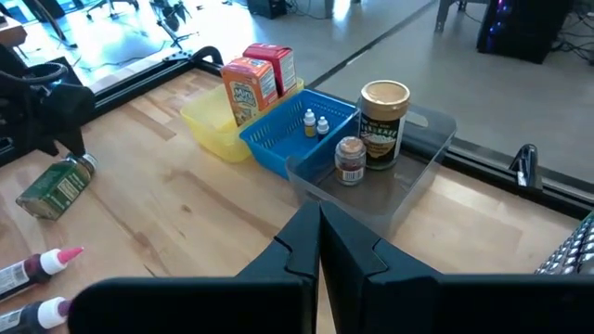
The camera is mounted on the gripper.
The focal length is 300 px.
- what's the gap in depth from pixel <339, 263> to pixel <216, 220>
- 328 millimetres
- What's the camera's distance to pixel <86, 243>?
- 398 millimetres
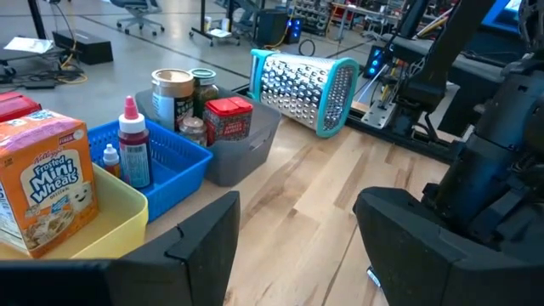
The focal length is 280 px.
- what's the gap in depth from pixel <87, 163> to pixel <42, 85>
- 1937 millimetres
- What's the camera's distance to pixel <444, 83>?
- 503 millimetres
